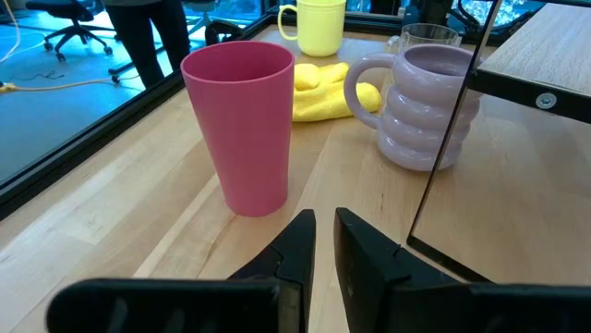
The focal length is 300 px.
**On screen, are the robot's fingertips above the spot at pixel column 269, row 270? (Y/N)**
Y.

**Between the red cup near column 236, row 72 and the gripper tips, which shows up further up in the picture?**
The red cup near column 236, row 72 is further up in the picture.

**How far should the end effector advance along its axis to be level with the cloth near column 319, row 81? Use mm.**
352 millimeters.

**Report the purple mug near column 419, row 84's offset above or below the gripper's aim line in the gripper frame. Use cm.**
Move the gripper 3.7 centimeters up.

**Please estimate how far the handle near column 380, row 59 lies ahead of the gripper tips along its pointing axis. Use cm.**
About 21.2 centimeters, forward only.

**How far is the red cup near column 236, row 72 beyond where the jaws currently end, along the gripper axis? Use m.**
Approx. 0.152 meters.

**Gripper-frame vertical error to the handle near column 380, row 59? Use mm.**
The TCP, moving up or down in gripper coordinates to center on the handle near column 380, row 59, needs to go 57 millimeters up.

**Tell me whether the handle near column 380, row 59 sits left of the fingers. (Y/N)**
N

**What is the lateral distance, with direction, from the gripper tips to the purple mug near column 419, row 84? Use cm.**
It comes to 9.1 centimeters to the right.

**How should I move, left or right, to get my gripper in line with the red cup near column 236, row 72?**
Easy: left.

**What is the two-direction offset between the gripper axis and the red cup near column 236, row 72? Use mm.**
It's 60 millimeters to the left and 46 millimeters up in the gripper's frame.

